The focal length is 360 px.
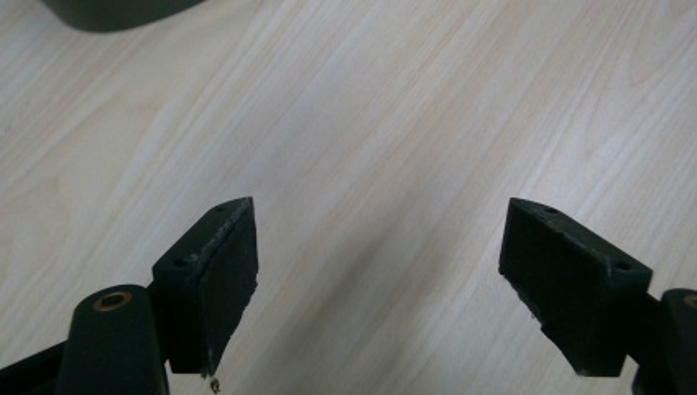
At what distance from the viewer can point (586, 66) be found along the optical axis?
0.162m

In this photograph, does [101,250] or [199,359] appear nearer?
[199,359]

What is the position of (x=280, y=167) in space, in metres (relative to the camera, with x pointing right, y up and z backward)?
(-0.030, 0.013, -0.156)

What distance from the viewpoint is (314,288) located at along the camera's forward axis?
0.148 m

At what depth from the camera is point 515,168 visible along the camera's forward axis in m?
0.155

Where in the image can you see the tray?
(115, 12)

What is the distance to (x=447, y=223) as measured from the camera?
15.2 cm

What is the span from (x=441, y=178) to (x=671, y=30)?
0.424 ft

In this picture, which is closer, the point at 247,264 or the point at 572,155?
the point at 247,264

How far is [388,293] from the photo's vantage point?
0.485 ft

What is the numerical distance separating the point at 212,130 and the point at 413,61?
0.314 ft

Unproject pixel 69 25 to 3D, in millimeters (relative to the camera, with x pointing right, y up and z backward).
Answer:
(-131, 81, -166)

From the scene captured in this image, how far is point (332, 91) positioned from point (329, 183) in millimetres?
42

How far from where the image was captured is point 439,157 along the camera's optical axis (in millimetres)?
156

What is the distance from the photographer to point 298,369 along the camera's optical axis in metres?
0.144

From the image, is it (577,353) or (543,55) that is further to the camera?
(543,55)

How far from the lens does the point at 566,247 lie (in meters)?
0.076

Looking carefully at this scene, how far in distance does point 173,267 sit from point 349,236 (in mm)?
92
